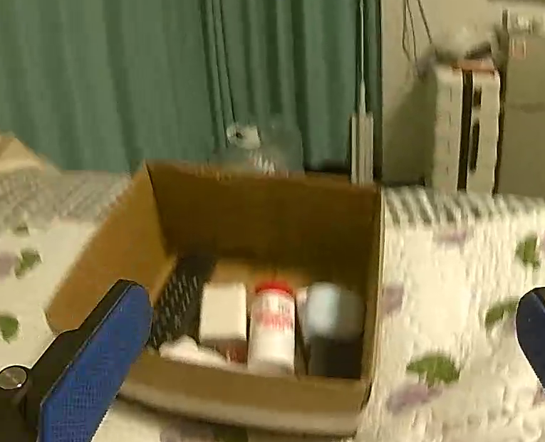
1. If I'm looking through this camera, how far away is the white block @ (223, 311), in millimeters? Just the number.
369
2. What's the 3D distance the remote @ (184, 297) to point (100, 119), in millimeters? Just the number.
1309
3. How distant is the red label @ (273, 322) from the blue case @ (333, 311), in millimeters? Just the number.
48
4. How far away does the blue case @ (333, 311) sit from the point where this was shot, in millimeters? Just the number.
341
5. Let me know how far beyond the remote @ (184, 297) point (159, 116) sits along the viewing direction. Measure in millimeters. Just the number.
1486
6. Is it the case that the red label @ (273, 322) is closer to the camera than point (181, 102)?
yes
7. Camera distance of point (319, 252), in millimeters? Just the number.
424
